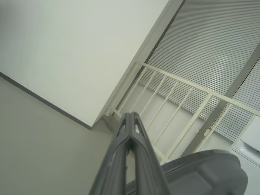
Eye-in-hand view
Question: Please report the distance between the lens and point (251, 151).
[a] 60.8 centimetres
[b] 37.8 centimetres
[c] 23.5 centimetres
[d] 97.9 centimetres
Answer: [b]

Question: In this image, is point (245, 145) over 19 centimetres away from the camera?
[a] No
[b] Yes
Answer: [b]

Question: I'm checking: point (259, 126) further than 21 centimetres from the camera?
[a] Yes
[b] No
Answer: [a]

